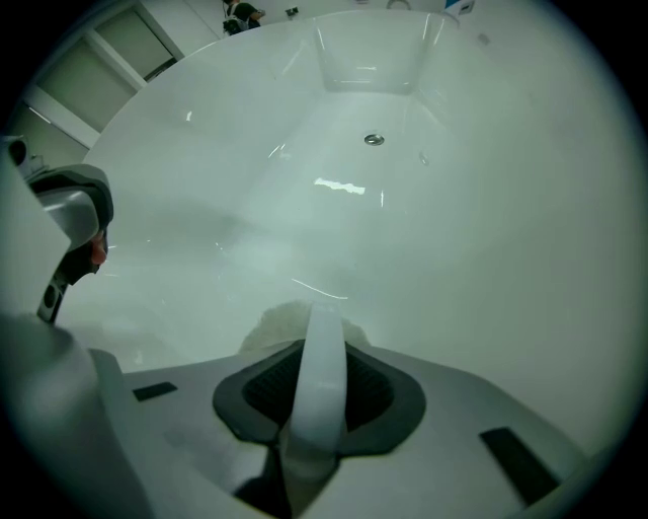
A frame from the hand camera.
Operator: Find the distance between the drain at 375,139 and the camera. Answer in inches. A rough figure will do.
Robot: 16
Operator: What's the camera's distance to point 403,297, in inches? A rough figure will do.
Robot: 11
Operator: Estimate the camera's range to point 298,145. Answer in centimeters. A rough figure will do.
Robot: 47
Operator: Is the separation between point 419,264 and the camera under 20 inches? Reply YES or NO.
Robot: YES.
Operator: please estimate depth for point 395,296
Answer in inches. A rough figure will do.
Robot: 11
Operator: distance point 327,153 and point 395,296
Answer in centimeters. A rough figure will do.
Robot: 46
